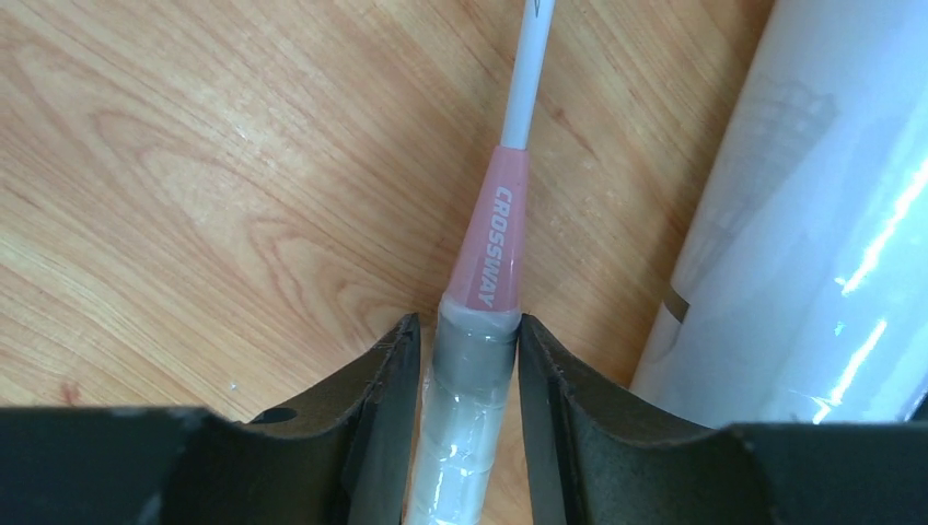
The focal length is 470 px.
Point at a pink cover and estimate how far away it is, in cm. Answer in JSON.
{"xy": [488, 268], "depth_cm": 13.3}
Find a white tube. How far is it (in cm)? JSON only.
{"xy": [787, 341], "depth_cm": 11.1}
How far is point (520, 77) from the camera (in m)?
0.12
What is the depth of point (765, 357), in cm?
11.4
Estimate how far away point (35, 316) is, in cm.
13.2
